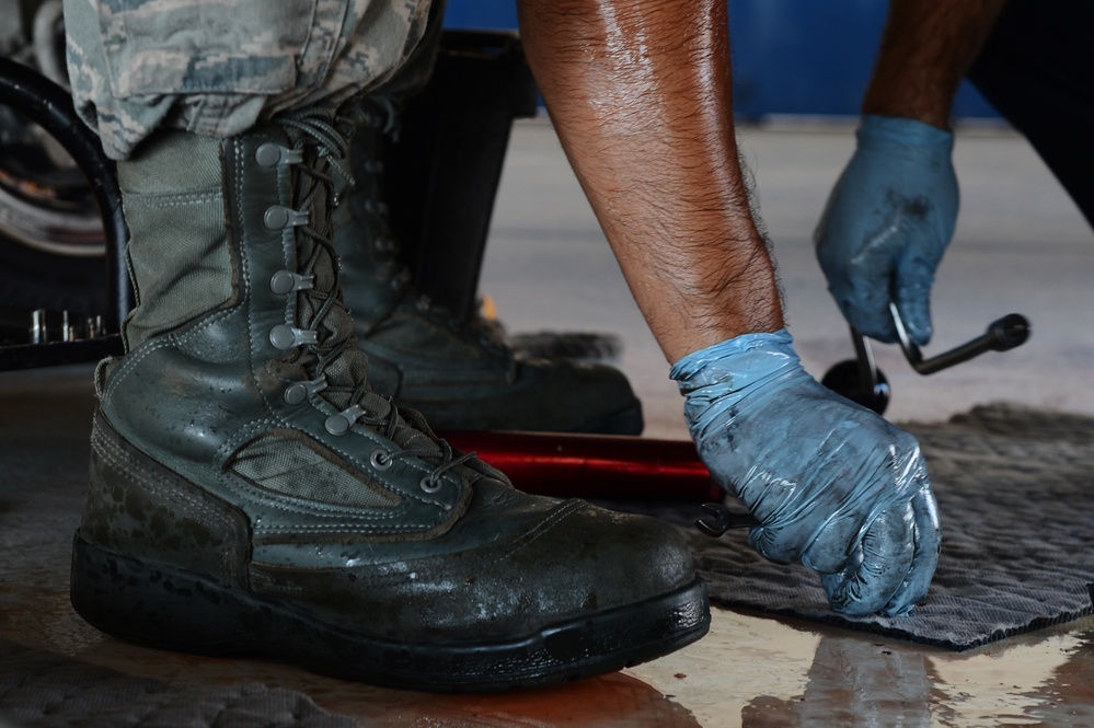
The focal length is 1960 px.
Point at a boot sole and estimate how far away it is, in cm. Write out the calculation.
Position in the image: (369, 655)
Edge pixels: (76, 607), (698, 637)
Size in the image = sqrt((698 - 76)**2 + (637 - 607)**2) = 623 px
Physical size ~ 30.2 cm
Depth = focal length * physical size / size in the image = 1960 * 30.2 / 623 = 95.0 cm
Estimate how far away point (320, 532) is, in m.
0.949
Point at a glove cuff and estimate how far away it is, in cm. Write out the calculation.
Position in the image: (736, 362)
Edge pixels: (671, 378), (793, 349)
Size in the image = sqrt((793 - 671)**2 + (378 - 349)**2) = 125 px
Physical size ~ 6.5 cm
Depth = focal length * physical size / size in the image = 1960 * 6.5 / 125 = 101.9 cm
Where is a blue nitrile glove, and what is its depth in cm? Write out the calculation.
Position in the image: (815, 472)
Edge pixels: (701, 351), (924, 594)
Size in the image = sqrt((924 - 701)**2 + (594 - 351)**2) = 330 px
Physical size ~ 16.9 cm
Depth = focal length * physical size / size in the image = 1960 * 16.9 / 330 = 100.4 cm
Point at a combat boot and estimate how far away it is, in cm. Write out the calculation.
Position in the image: (325, 465)
Edge pixels: (119, 176), (562, 680)
Size in the image = sqrt((562 - 119)**2 + (680 - 176)**2) = 671 px
Physical size ~ 32.8 cm
Depth = focal length * physical size / size in the image = 1960 * 32.8 / 671 = 95.8 cm
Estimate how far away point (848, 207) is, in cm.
137.2
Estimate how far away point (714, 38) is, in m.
1.012
